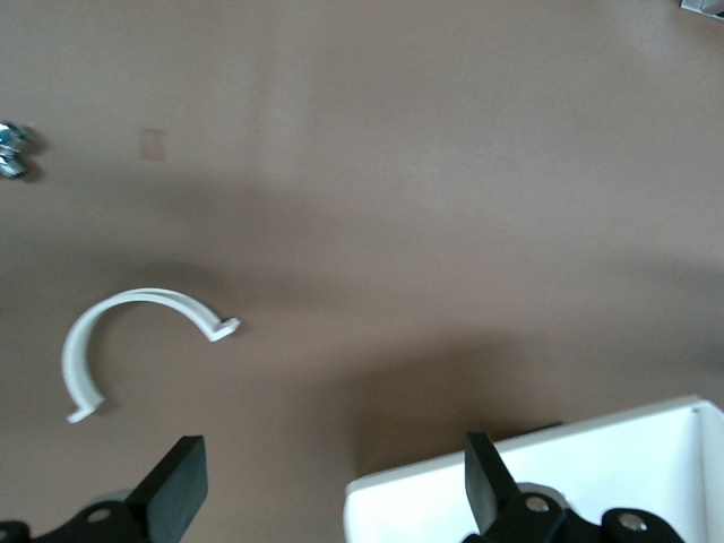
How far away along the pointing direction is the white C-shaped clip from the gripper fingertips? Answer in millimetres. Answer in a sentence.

The remaining forward travel before the fingers are even with the white C-shaped clip is 281 mm.

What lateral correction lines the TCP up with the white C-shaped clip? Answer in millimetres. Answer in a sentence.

In the left-right direction, the white C-shaped clip is displaced from the claw by 281 mm to the left.

